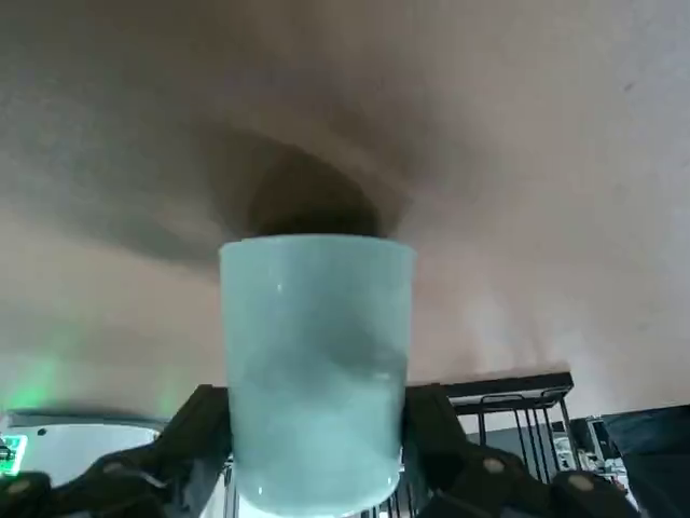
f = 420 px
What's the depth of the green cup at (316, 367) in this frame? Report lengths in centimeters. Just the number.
11.0

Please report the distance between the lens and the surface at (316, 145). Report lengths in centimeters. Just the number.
12.4

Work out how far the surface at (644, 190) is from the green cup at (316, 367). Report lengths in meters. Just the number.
0.135

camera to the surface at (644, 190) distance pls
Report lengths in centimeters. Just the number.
15.1

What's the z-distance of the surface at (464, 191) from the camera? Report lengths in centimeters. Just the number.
14.7

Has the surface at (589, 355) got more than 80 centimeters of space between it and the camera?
no

